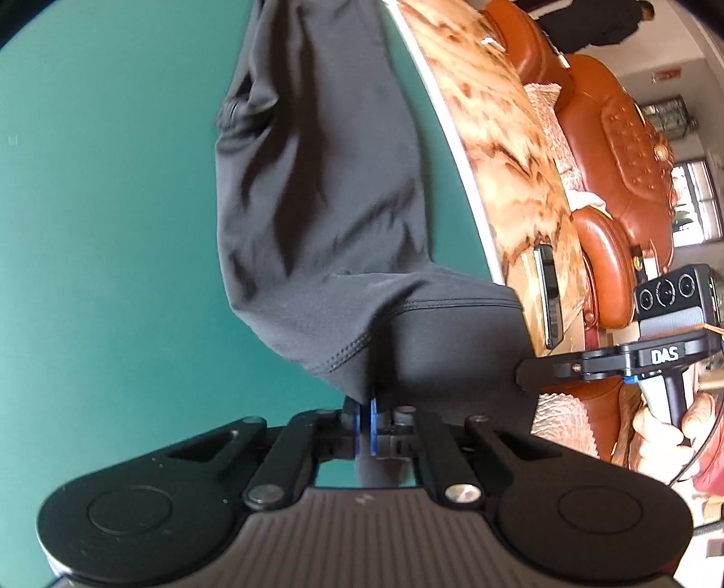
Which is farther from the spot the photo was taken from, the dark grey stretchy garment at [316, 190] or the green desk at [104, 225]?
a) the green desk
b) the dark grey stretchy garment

b)

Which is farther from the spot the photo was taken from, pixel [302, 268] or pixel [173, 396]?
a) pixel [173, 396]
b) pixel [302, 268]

b)

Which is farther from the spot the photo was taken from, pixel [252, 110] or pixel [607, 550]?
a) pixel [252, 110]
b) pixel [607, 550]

a)

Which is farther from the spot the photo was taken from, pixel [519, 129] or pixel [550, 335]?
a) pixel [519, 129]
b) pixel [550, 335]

a)

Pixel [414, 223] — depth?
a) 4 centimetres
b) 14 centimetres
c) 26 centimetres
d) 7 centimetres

c)

